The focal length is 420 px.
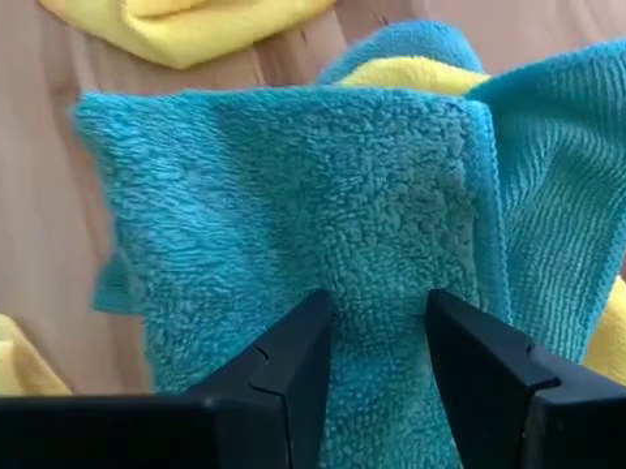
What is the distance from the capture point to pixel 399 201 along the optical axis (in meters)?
0.10

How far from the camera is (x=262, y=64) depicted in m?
0.21

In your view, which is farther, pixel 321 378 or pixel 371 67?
pixel 371 67

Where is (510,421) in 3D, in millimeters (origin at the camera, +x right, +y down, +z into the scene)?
(30, 29, 62)

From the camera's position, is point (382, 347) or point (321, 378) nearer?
point (321, 378)

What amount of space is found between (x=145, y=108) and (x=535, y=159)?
0.361 ft

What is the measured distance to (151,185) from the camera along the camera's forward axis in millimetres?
118

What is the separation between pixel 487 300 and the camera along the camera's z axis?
0.338 feet

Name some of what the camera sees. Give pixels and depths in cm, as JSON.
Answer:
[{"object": "teal towel", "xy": [374, 248], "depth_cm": 10.6}, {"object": "cloth", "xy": [373, 325], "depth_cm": 10.6}]

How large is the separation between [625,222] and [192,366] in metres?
0.12

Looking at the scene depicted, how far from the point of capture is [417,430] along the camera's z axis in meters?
0.11

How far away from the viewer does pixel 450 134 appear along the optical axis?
10.1cm

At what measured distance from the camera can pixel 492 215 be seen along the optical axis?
0.330ft

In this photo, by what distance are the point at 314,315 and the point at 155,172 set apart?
2.48 inches

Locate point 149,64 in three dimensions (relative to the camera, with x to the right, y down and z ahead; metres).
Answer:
(-0.081, -0.084, 0.215)

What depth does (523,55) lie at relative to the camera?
0.20 meters

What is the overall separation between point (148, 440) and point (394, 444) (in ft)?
0.28

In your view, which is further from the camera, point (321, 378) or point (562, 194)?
point (562, 194)
